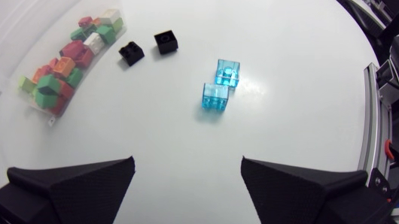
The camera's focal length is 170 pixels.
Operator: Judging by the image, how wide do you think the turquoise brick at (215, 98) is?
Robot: 0.030 m
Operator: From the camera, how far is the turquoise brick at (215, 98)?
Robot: 0.204 m
